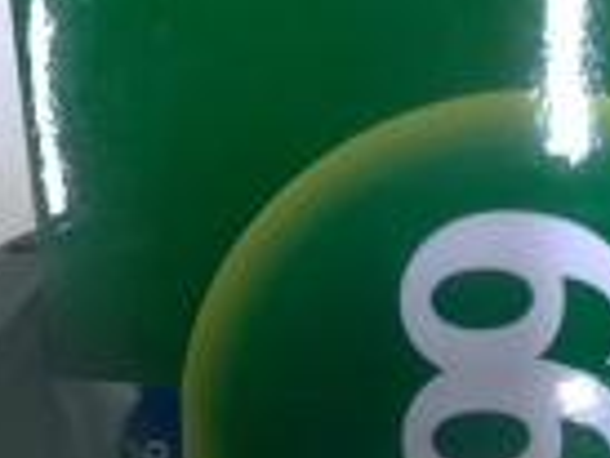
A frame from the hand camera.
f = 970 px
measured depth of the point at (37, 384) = 82mm.
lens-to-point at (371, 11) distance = 71mm.
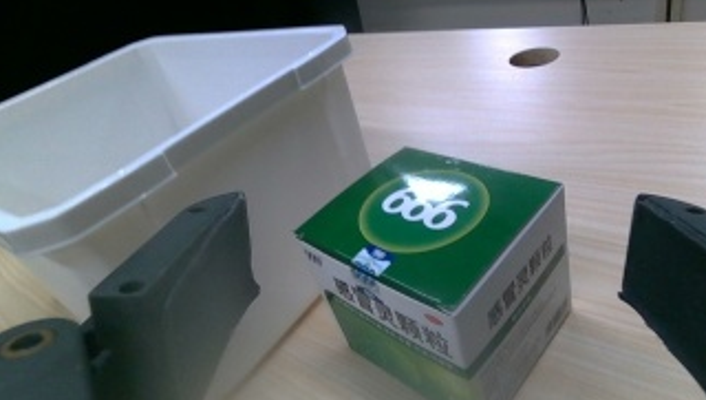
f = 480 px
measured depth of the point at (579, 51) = 431mm.
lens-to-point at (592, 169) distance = 294mm.
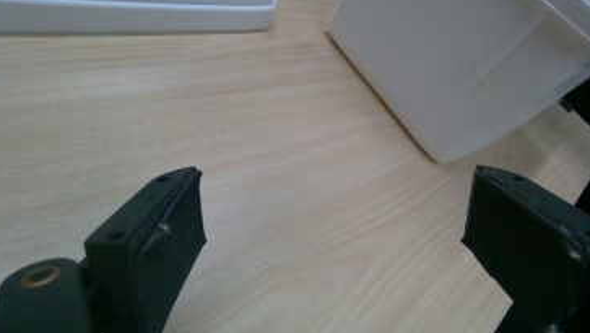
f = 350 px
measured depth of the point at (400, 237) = 209mm.
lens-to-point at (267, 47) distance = 257mm.
